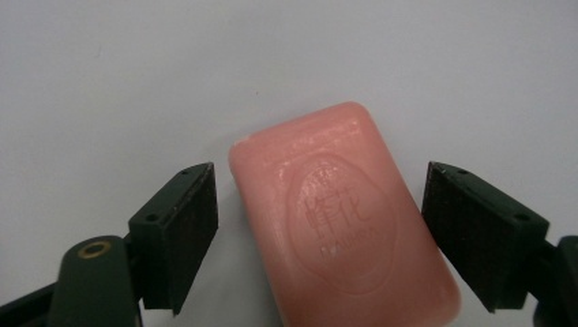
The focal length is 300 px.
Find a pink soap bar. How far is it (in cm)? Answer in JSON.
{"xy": [357, 274], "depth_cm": 8.4}
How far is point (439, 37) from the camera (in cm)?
14.3
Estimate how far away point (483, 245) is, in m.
0.07
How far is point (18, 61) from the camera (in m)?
0.14
